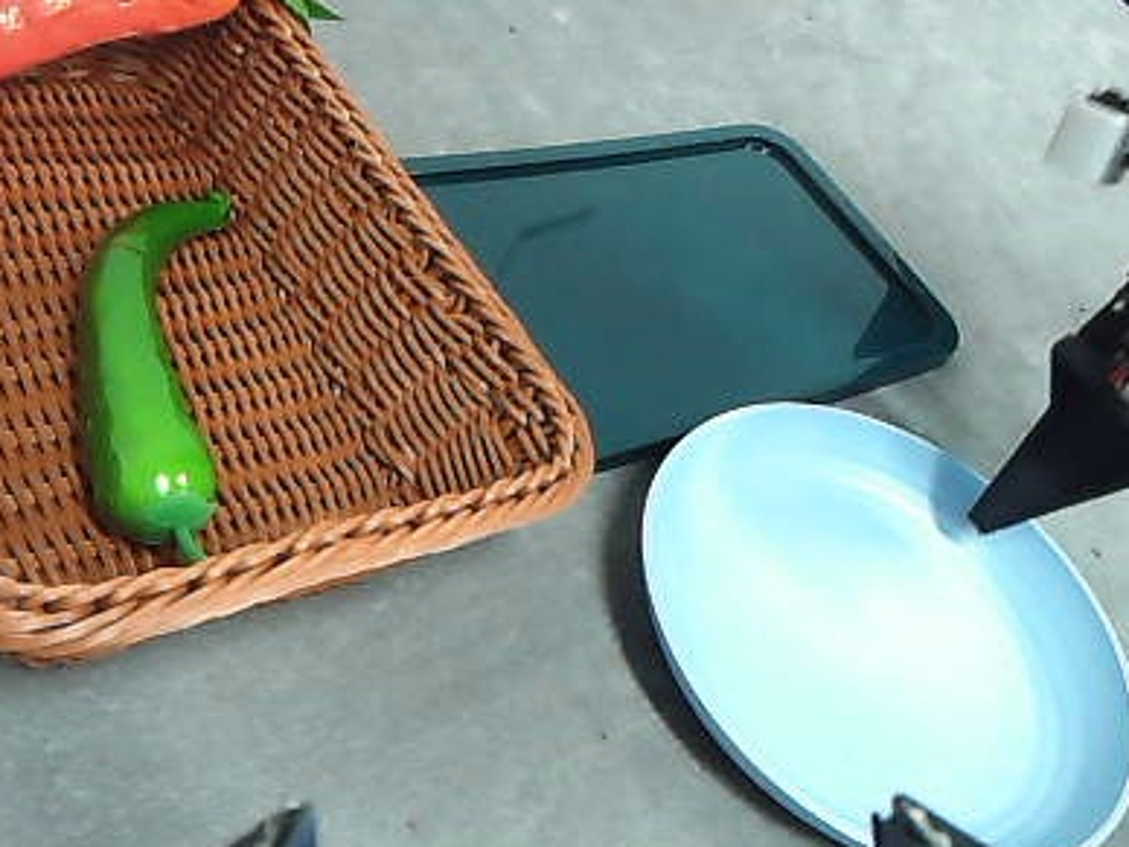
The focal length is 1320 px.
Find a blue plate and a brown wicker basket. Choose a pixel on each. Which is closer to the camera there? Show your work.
Blue plate: pixel (883, 635), depth ~ 48.7 cm
Brown wicker basket: pixel (405, 254), depth ~ 42.7 cm
Compare the depths: 42.7 < 48.7
Closer to the camera: brown wicker basket
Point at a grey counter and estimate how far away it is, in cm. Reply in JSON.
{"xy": [461, 842], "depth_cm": 37.1}
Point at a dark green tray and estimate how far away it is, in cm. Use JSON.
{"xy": [685, 275], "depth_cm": 56.7}
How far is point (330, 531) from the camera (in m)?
0.331
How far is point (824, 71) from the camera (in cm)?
74.2
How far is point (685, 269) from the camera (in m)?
0.570
